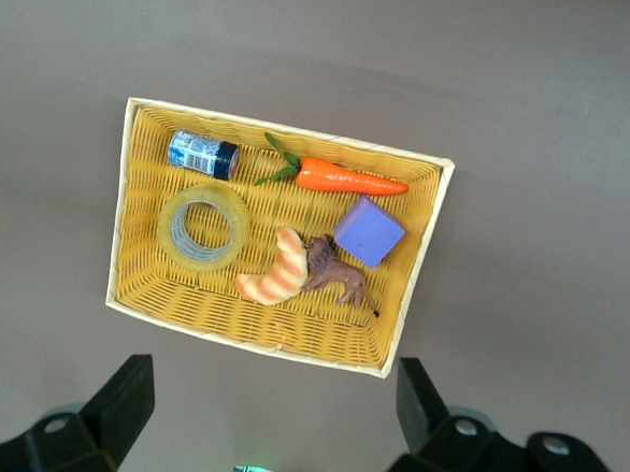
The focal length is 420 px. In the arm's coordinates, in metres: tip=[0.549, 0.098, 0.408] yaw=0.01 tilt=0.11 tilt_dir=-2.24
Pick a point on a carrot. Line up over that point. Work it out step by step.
Carrot: pixel (317, 173)
Spot straight below the gripper: (317, 198)
Gap right in the picture ≈ 0.001 m
Gap up in the picture ≈ 0.037 m
Picture right, in the arm's axes = (cos(yaw), sin(yaw)) = (cos(0.01), sin(0.01)) = (1.000, 0.010)
Picture up, in the arm's axes = (-sin(yaw), cos(yaw)) = (-0.010, 1.000)
Move = gap right · picture right + gap up · picture up = 0.001 · (1.000, 0.010) + 0.037 · (-0.010, 1.000) = (0.001, 0.037) m
Goal = tip + move = (0.549, 0.098) + (0.001, 0.037) = (0.550, 0.135) m
Length of the move = √(0.001² + 0.037²) = 0.037 m
Lined up to begin with (within 0.02 m)? 0.037 ≥ 0.02, so no
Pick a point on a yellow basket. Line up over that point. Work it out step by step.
Yellow basket: pixel (308, 329)
Spot straight below the gripper: (317, 198)
Gap right in the picture ≈ -0.013 m
Gap up in the picture ≈ -0.179 m
Picture right, in the arm's axes = (cos(yaw), sin(yaw)) = (cos(0.01), sin(0.01)) = (1.000, 0.010)
Picture up, in the arm's axes = (-sin(yaw), cos(yaw)) = (-0.010, 1.000)
Move = gap right · picture right + gap up · picture up = -0.013 · (1.000, 0.010) + (-0.179) · (-0.010, 1.000) = (-0.011, -0.179) m
Goal = tip + move = (0.549, 0.098) + (-0.011, -0.179) = (0.538, -0.081) m
Length of the move = √((-0.011)² + (-0.179)²) = 0.179 m
Lined up to begin with (within 0.02 m)? 0.179 ≥ 0.02, so no
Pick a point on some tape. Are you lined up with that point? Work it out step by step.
Tape: pixel (188, 254)
Spot straight below the gripper: (317, 198)
Gap right in the picture ≈ -0.168 m
Gap up in the picture ≈ -0.067 m
Picture right, in the arm's axes = (cos(yaw), sin(yaw)) = (cos(0.01), sin(0.01)) = (1.000, 0.010)
Picture up, in the arm's axes = (-sin(yaw), cos(yaw)) = (-0.010, 1.000)
Move = gap right · picture right + gap up · picture up = -0.168 · (1.000, 0.010) + (-0.067) · (-0.010, 1.000) = (-0.167, -0.069) m
Goal = tip + move = (0.549, 0.098) + (-0.167, -0.069) = (0.382, 0.029) m
Length of the move = √((-0.167)² + (-0.069)²) = 0.181 m
Lined up (within 0.02 m)? 0.181 ≥ 0.02, so no
